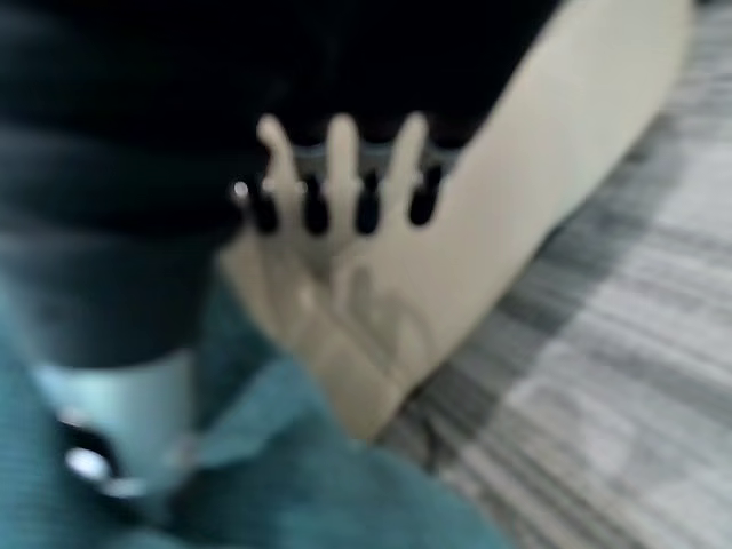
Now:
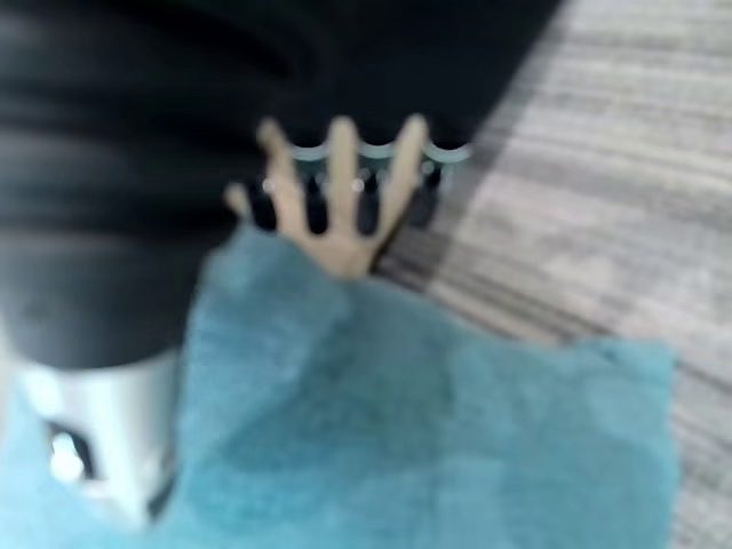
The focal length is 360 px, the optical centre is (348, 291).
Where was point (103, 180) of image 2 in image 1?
on the gripper
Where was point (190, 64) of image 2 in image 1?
on the gripper
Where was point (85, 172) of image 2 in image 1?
on the gripper
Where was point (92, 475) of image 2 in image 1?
on the gripper
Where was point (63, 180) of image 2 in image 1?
on the gripper
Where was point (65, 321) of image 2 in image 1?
on the gripper
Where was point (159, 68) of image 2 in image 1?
on the gripper
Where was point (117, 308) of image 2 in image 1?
on the gripper
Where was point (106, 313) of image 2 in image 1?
on the gripper
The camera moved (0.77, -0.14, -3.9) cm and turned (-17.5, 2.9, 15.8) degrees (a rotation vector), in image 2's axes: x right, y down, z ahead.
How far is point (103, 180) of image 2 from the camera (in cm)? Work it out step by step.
In image 1: it moves with the camera, so can't triangulate
Estimated depth ≈ 5.2 cm
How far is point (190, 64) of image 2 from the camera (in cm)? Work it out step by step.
In image 1: it moves with the camera, so can't triangulate
Estimated depth ≈ 4.8 cm
